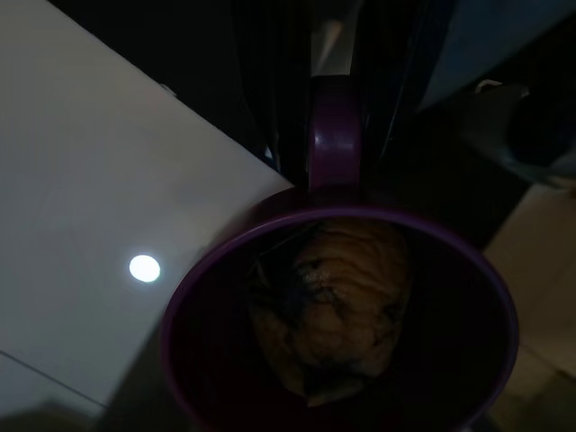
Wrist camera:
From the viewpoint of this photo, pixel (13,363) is 0.655 m away.
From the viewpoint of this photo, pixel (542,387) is 0.852 m away.
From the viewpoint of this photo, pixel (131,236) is 0.658 m away.
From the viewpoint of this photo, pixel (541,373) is 0.855 m away.
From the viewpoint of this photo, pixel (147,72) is 0.602 m away.
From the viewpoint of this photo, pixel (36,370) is 0.665 m away.
